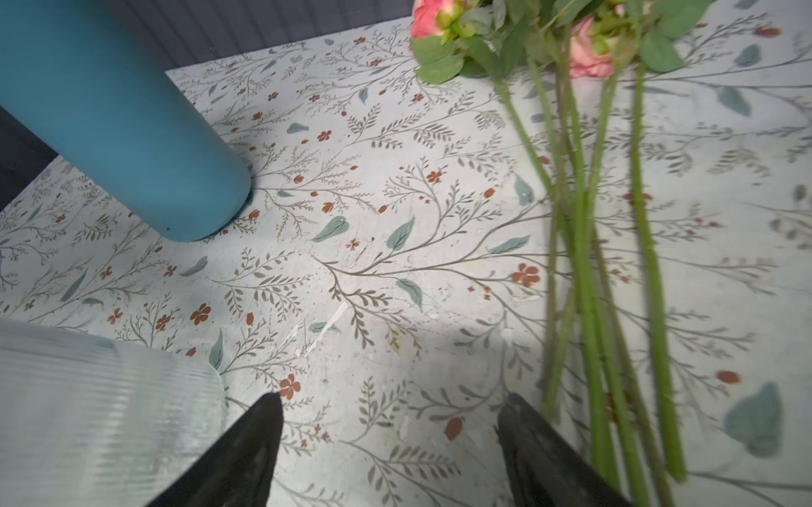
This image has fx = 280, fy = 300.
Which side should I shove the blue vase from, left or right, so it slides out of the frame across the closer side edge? right
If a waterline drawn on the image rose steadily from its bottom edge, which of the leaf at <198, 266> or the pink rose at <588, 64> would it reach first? the leaf
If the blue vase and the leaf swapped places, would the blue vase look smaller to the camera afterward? yes
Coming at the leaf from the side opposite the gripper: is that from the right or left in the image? left
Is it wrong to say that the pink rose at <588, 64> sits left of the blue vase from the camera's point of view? yes
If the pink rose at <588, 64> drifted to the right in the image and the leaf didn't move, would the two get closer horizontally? no
